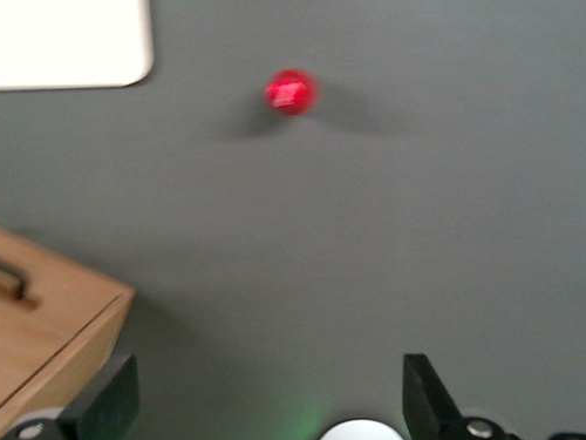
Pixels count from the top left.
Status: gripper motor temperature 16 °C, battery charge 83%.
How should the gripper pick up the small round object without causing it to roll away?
It should lower its open fingers to either side of the object and close them gently and evenly.

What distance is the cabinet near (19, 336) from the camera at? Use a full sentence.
The camera sees the cabinet near (19, 336) at a depth of 0.499 m.

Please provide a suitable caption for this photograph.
A gripper's view of a shiny red ball resting on a plain grey surface, with a wooden box-like item nearby.

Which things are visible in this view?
The view shows a red ball, a wooden box-like item with a dark handle, a white item with a rounded corner, a partly visible white rounded object, and black gripper fingers on a grey surface.

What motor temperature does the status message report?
The status message reports a gripper motor temperature of 16 °C.

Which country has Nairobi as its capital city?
Nairobi is the capital city of Kenya.

